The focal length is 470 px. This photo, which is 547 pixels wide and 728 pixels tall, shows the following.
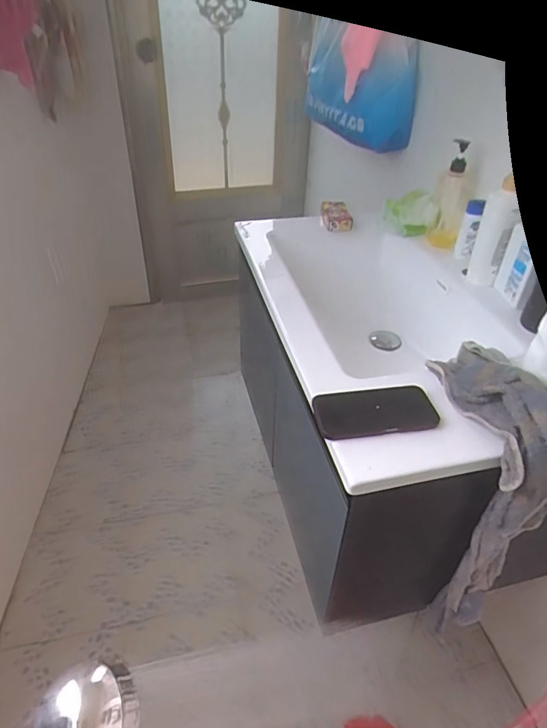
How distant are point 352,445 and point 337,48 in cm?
118.0

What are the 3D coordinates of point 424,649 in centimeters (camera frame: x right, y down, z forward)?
(37.6, 71.1, 117.0)

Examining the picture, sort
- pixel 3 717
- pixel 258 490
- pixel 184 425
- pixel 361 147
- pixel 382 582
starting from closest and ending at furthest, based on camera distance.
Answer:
1. pixel 382 582
2. pixel 3 717
3. pixel 361 147
4. pixel 258 490
5. pixel 184 425

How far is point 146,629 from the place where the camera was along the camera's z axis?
121.6cm

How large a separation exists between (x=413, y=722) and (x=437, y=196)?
3.907ft

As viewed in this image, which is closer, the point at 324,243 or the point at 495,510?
the point at 495,510

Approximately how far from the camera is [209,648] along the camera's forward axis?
118.4cm

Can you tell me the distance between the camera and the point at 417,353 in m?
1.011

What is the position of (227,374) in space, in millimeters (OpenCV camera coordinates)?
(-192, 42, 1944)

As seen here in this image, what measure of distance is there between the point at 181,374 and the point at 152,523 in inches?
26.85

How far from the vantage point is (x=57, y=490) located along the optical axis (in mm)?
1485

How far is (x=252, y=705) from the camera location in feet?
3.629

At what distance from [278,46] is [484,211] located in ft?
4.664

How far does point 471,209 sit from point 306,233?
1.208 feet

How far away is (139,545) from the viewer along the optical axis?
1.383 metres

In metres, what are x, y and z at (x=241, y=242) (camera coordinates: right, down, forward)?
(-0.079, -0.303, 1.172)

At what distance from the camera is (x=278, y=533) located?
1416mm

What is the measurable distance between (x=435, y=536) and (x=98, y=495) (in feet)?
3.661

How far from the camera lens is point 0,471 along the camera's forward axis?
1.292m

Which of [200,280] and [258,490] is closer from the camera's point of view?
[258,490]

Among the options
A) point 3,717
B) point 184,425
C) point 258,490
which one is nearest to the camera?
point 3,717

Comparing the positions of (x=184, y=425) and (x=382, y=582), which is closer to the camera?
(x=382, y=582)

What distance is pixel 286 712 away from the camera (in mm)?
1095
